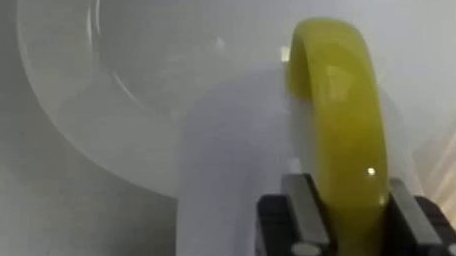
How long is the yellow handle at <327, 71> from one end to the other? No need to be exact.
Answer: 6 cm
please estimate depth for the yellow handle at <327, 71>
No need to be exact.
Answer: 16 cm
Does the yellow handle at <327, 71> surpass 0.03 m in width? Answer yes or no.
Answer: no
